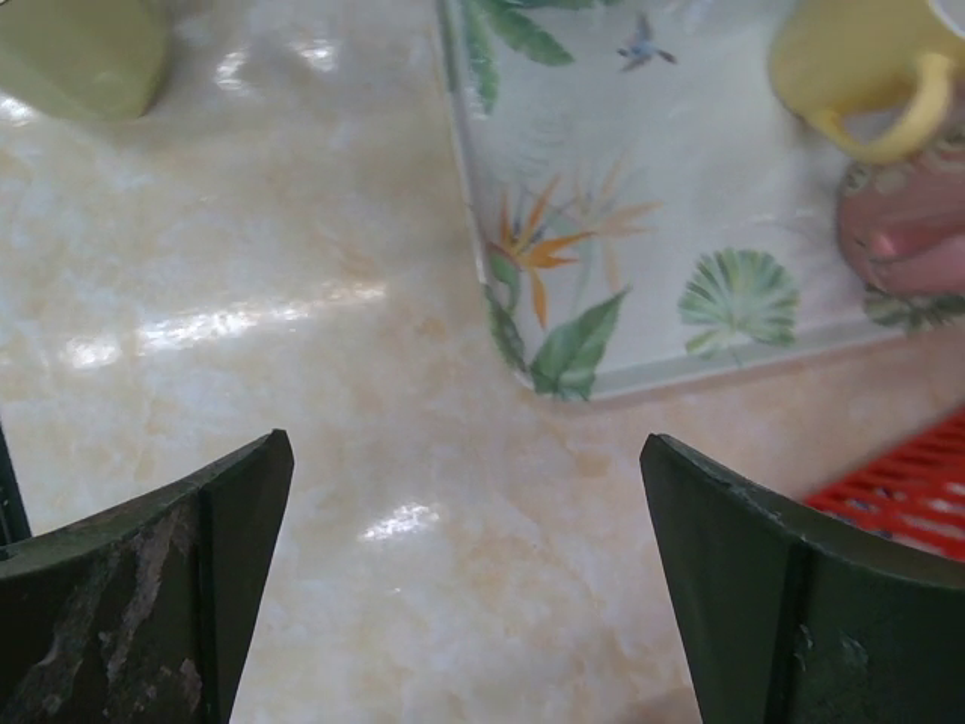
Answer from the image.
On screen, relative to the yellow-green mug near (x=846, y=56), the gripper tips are lower.
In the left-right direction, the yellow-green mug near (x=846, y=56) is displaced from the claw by 17cm to the right.
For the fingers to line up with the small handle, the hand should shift 18cm to the right.
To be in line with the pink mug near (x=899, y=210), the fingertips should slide 20cm to the right.
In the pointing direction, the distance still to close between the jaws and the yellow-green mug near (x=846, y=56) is 19cm.
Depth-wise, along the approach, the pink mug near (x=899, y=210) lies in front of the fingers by 16cm.
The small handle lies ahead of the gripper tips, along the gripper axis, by 14cm.
